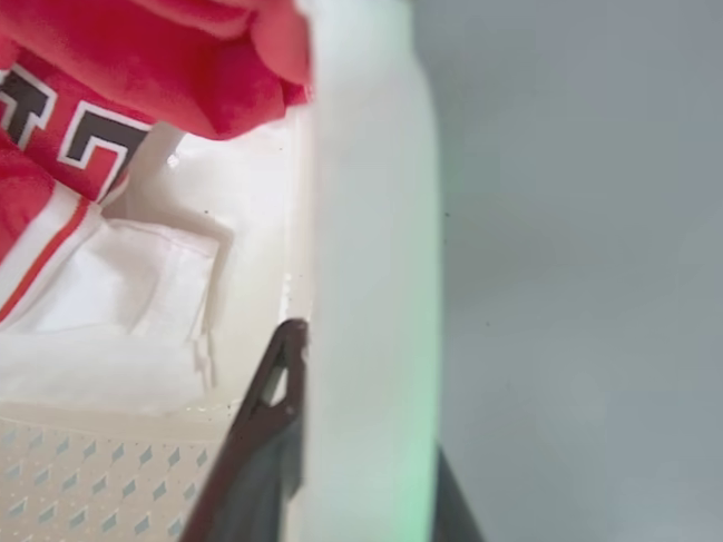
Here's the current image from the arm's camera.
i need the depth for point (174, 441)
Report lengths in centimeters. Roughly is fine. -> Around 23 centimetres
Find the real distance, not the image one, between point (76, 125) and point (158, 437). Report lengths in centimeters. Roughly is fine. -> Around 13 centimetres
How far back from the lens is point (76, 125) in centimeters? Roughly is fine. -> Around 18 centimetres
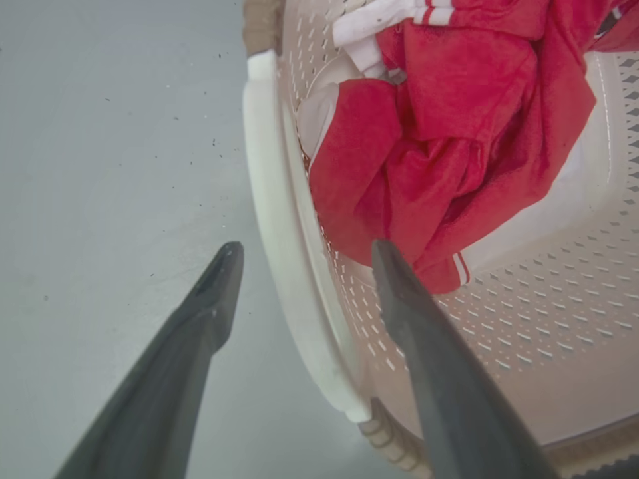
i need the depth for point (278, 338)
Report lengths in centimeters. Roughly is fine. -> Around 29 centimetres
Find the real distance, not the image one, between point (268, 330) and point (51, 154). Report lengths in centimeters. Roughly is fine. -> Around 23 centimetres
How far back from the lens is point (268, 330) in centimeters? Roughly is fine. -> Around 29 centimetres
